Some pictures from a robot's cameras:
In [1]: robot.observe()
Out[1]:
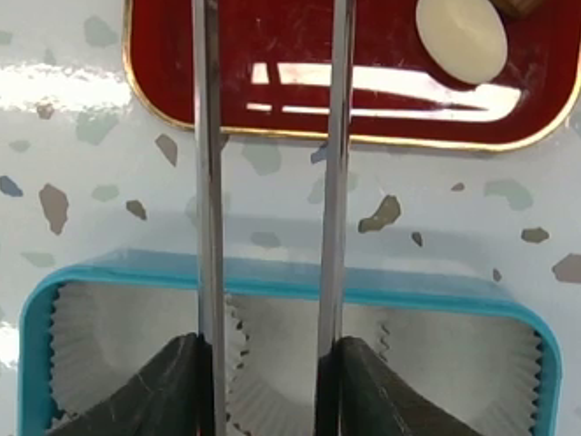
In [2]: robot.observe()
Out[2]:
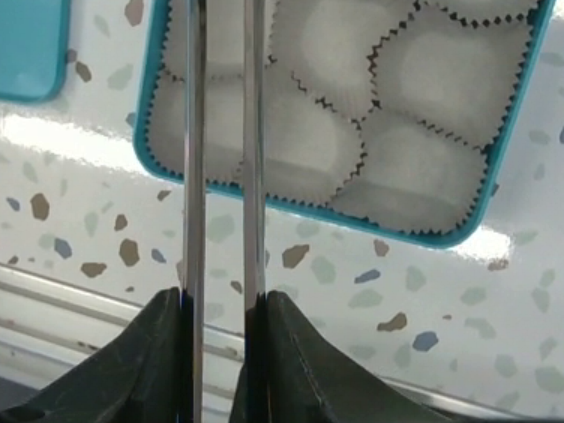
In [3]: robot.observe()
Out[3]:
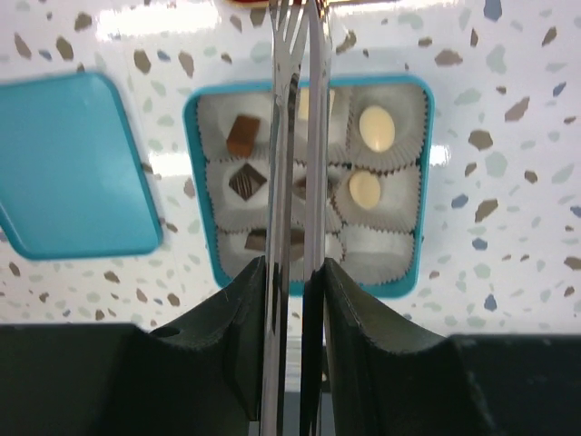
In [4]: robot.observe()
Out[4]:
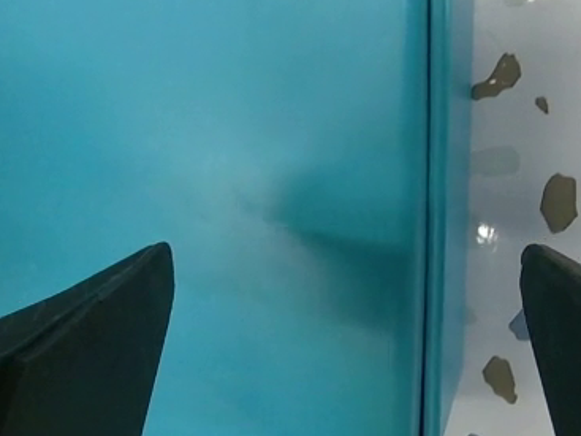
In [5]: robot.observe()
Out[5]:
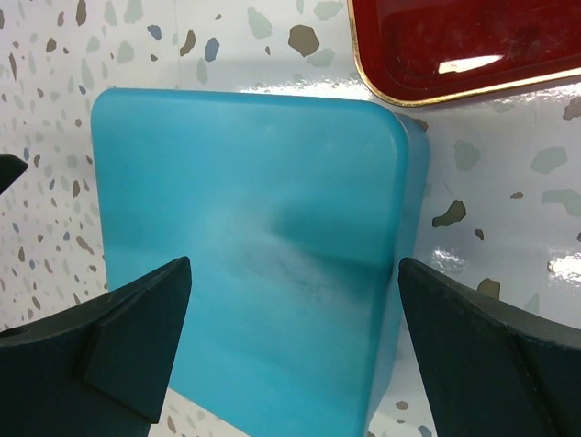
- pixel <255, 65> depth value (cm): 23
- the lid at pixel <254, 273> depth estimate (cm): 18
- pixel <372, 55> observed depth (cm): 18
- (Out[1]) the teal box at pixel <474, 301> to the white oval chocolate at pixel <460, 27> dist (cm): 10
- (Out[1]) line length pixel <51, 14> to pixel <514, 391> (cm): 24
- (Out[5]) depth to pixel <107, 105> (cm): 20
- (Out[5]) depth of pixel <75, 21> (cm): 31
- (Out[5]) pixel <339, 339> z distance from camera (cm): 16
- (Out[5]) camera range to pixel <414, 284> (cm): 13
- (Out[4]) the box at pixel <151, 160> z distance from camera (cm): 18
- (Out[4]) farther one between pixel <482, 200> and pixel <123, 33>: pixel <482, 200>
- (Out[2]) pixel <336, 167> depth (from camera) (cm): 33
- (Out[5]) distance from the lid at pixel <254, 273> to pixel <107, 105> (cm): 13
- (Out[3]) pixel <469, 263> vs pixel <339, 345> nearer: pixel <339, 345>
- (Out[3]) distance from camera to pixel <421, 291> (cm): 38
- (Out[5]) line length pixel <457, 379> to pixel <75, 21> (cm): 38
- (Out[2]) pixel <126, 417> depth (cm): 7
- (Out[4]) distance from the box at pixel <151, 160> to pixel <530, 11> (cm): 13
